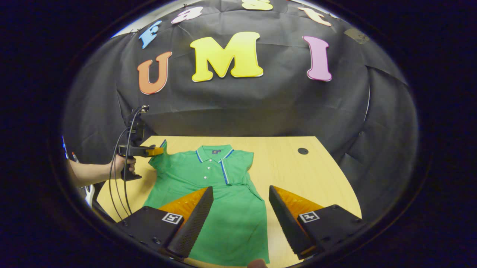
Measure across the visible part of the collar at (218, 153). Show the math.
Physical size ≈ 16.1 cm
Edges: (197, 154), (231, 153)
Size in pixels = sqrt((231 - 197)^2 + (154 - 153)^2) = 34 px
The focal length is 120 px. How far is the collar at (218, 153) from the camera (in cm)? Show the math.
Depth = focal length * physical size / size in pixels = 120 * 16.1 / 34 = 56.8 cm
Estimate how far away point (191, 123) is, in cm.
65.0
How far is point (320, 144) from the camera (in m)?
0.555
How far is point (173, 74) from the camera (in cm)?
50.2
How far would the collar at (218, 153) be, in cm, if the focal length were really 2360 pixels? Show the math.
Depth = focal length * physical size / size in pixels = 2360 * 16.1 / 34 = 1117.5 cm
